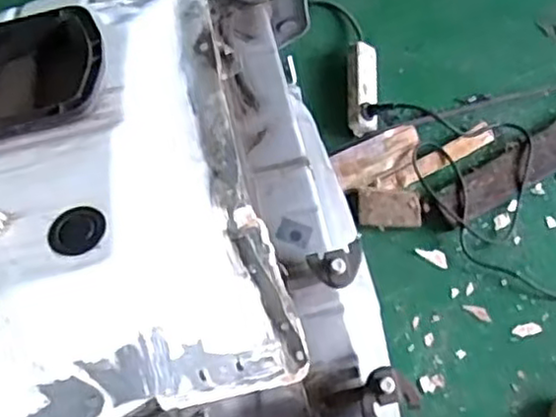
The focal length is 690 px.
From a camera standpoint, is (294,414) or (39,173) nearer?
(39,173)

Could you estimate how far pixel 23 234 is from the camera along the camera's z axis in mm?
417

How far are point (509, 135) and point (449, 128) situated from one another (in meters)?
0.120

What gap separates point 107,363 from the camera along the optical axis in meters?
0.374

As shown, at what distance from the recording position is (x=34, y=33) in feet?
1.740

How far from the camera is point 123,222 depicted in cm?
41.8

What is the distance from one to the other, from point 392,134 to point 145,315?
948 millimetres

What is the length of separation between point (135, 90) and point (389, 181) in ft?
2.687

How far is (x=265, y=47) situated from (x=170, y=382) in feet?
1.638

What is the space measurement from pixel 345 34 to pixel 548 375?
2.427ft

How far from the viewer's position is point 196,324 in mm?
420

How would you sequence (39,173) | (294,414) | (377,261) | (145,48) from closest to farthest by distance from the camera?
(39,173), (145,48), (294,414), (377,261)

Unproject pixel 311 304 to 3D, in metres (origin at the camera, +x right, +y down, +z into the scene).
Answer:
(0.035, 0.097, 0.700)

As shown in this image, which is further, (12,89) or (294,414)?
(294,414)

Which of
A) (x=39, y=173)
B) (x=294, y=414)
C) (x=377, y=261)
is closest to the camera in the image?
(x=39, y=173)

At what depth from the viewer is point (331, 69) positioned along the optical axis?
136.0cm

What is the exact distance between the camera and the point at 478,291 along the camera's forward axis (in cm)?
119.5

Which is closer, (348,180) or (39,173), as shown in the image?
(39,173)

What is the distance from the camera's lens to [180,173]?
504mm

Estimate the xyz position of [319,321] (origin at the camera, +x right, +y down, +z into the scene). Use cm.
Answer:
(4.3, 11.4, 69.6)

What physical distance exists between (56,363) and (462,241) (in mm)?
951

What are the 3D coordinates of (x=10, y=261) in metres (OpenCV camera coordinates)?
(-0.151, 0.030, 0.406)

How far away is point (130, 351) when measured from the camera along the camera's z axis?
37.7cm
